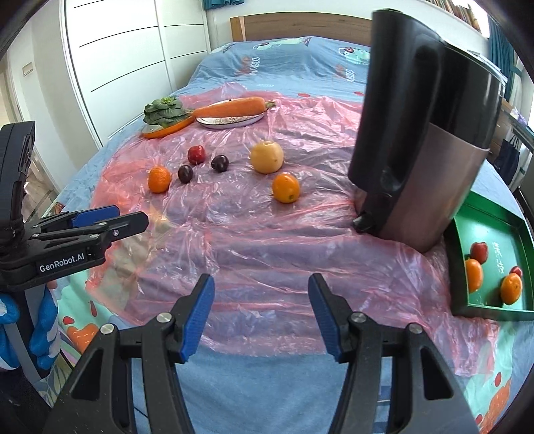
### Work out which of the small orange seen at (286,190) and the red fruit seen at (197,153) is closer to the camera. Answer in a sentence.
Looking at the small orange seen at (286,190) and the red fruit seen at (197,153), what sits nearer the lens is the small orange.

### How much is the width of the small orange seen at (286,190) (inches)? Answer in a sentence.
The span of the small orange seen at (286,190) from edge to edge is 1.4 in.

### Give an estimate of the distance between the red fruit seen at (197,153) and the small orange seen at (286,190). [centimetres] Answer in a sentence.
A string stretched from the red fruit seen at (197,153) to the small orange seen at (286,190) would measure 18.7 cm.

